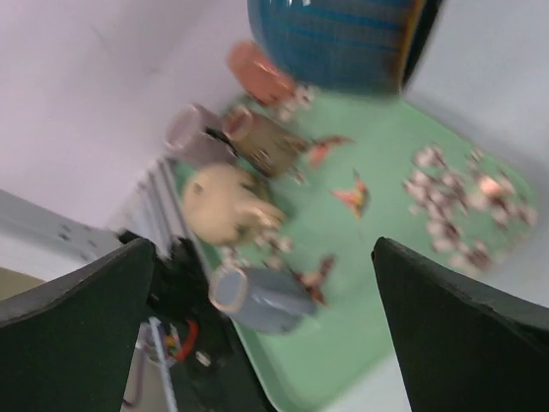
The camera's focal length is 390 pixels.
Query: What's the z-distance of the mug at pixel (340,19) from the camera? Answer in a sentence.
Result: The estimated depth of the mug at pixel (340,19) from the camera is 5.1 inches.
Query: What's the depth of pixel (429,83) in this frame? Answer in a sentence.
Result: The estimated depth of pixel (429,83) from the camera is 16.9 inches.
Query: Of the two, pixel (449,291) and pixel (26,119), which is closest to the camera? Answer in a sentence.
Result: Checking pixel (449,291) against pixel (26,119), the one with less depth is pixel (449,291).
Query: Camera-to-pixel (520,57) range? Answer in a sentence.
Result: The camera sees pixel (520,57) at a depth of 14.8 inches.
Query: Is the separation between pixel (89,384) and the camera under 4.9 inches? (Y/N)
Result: Y
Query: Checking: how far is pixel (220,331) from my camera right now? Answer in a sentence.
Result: Measured from the camera, pixel (220,331) is 18.3 inches away.
